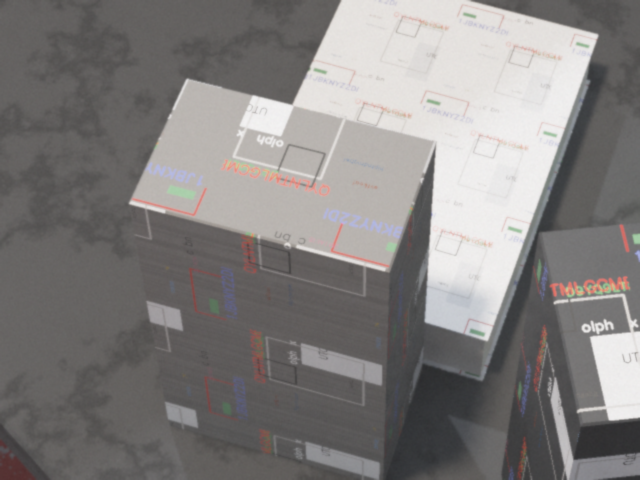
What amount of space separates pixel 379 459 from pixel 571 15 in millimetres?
281

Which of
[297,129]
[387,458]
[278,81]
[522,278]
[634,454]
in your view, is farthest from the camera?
[278,81]

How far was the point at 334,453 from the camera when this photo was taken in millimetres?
742

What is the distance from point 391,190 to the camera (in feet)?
2.07

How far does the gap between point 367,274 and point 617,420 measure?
10.6 cm

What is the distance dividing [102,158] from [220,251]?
0.751ft

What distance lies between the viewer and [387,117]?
81.8cm

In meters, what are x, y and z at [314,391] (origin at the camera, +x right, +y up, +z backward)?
(-0.002, -0.060, -0.703)

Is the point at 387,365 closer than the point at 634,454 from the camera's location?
No

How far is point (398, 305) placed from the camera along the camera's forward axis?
0.66 m

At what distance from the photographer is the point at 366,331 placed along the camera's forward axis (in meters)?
0.65

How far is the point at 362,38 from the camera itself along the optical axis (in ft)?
2.77

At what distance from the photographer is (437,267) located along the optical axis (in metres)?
0.77

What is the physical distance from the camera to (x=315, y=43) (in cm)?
89.0

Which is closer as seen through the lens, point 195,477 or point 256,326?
point 256,326

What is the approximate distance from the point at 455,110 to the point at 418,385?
131mm

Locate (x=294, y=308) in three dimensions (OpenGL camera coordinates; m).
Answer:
(-0.009, -0.025, -0.655)

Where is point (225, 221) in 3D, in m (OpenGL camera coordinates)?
(-0.033, 0.007, -0.626)

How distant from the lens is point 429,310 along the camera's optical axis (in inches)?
29.94

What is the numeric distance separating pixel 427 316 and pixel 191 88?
0.16 metres

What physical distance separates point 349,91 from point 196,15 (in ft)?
0.38

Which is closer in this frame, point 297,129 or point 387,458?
point 297,129

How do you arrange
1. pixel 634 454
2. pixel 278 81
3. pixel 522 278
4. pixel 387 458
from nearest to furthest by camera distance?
pixel 634 454
pixel 387 458
pixel 522 278
pixel 278 81
